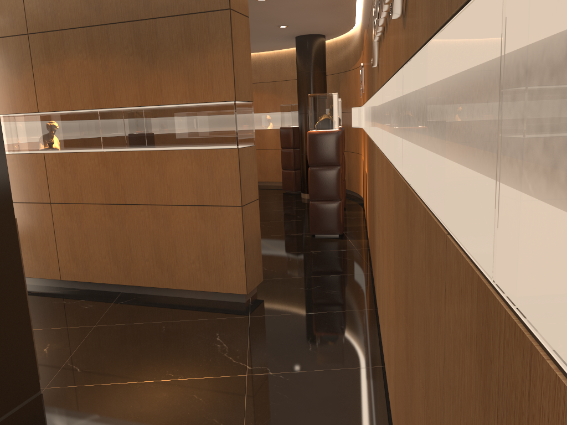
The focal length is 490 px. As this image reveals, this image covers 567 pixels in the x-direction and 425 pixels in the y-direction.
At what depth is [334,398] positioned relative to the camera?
2.98 meters

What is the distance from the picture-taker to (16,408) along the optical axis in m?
1.36

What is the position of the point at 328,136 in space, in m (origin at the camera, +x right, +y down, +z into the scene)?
(0.62, -1.03, 6.72)

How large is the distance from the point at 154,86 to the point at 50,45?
120cm

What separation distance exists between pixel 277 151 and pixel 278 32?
3.61 m

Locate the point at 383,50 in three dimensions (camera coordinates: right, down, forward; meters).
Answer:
(0.57, -0.92, 2.79)

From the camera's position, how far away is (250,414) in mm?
2865

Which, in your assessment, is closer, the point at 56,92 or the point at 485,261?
the point at 485,261

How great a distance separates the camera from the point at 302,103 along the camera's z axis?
10082 mm

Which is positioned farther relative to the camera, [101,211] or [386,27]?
[101,211]

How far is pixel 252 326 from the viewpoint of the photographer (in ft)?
13.4

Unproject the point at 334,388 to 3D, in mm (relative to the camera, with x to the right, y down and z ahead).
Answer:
(319, 1111, 3094)

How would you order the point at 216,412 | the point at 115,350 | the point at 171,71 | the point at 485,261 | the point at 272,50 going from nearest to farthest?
1. the point at 485,261
2. the point at 216,412
3. the point at 115,350
4. the point at 171,71
5. the point at 272,50

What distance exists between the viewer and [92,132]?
4.74 meters

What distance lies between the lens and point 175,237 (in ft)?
15.3

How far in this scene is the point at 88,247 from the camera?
5015 mm

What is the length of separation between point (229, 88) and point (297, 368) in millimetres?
2357

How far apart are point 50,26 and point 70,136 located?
3.42 feet

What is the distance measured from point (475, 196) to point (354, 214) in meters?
7.84

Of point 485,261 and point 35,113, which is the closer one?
point 485,261

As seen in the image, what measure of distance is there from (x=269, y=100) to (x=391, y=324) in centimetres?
1035

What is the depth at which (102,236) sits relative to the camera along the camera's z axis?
16.2ft

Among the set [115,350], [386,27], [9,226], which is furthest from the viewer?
[115,350]
